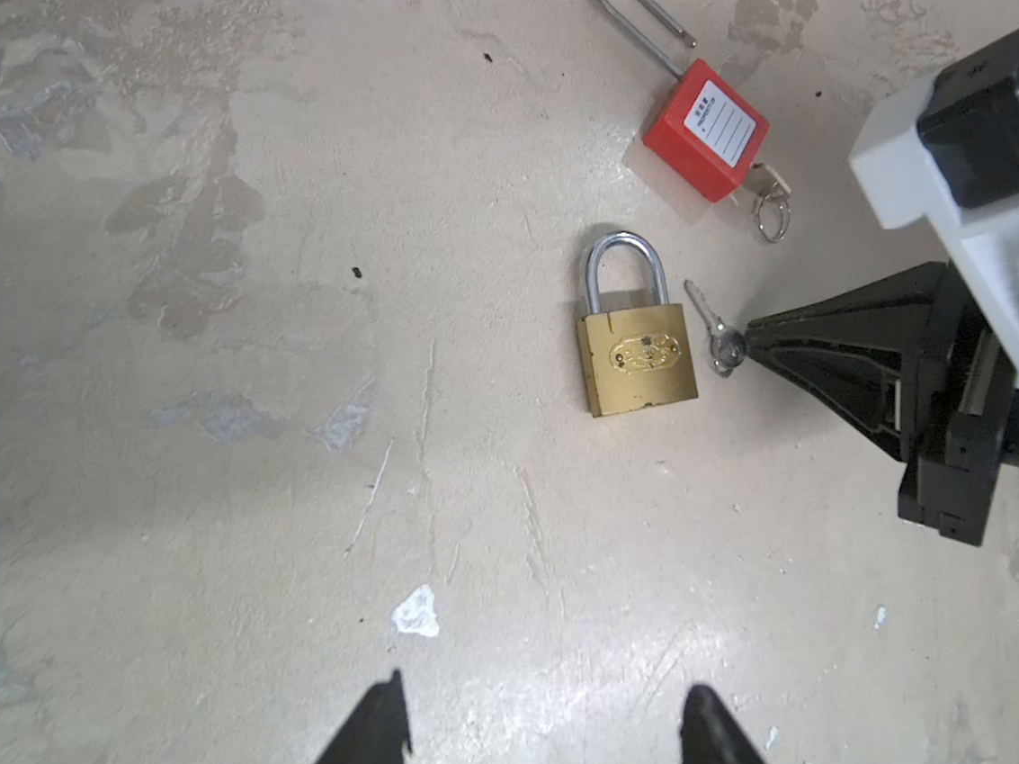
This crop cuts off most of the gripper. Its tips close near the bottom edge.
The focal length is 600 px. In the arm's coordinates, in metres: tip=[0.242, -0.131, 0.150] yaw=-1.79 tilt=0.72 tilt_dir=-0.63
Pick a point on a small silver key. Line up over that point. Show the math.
Small silver key: pixel (720, 335)
Spot straight below the gripper: (410, 596)
Error right in the image: about 0.139 m
Error up in the image: about 0.103 m
Image right, in the arm's axes = (cos(yaw), sin(yaw)) = (cos(-1.79), sin(-1.79)) = (-0.217, -0.976)
Image up, in the arm's axes = (-sin(yaw), cos(yaw)) = (0.976, -0.217)
Move = error right * image right + error up * image up = 0.139 * (-0.217, -0.976) + 0.103 * (0.976, -0.217) = (0.070, -0.158) m
Goal = tip + move = (0.242, -0.131) + (0.070, -0.158) = (0.312, -0.289) m
Length of the move = sqrt(0.070^2 + (-0.158)^2) = 0.173 m
Already lined up (within 0.02 m)? 0.173 >= 0.02, so no
